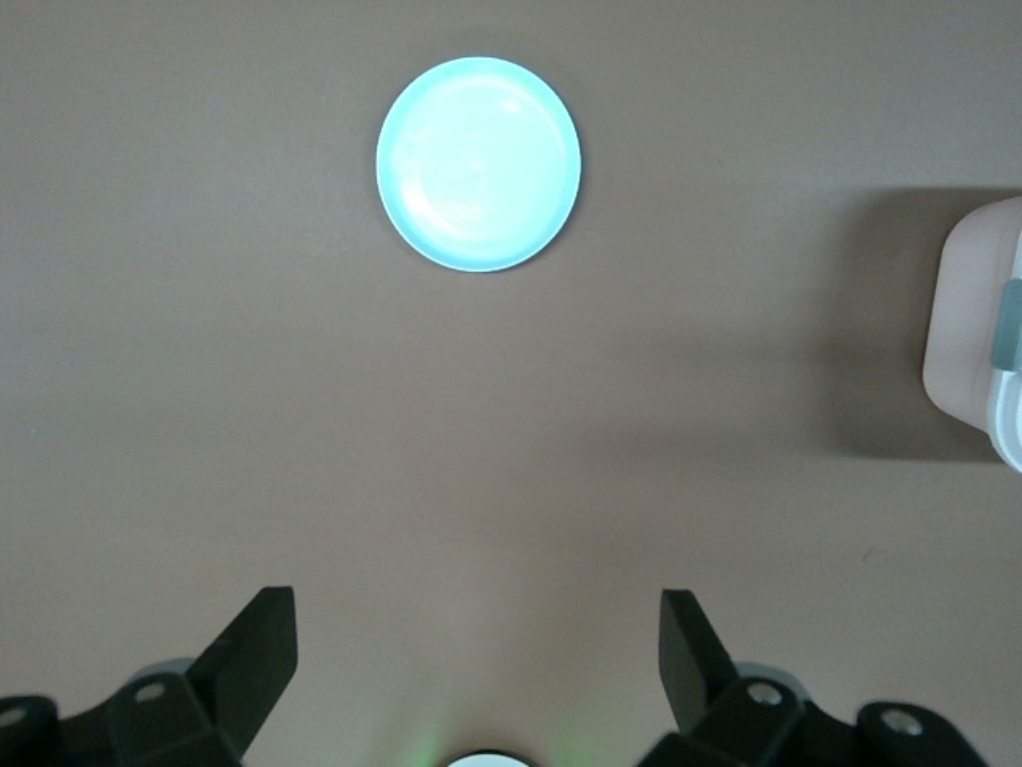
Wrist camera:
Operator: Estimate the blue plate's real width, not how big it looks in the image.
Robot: 184 mm
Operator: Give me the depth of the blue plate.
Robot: 566 mm
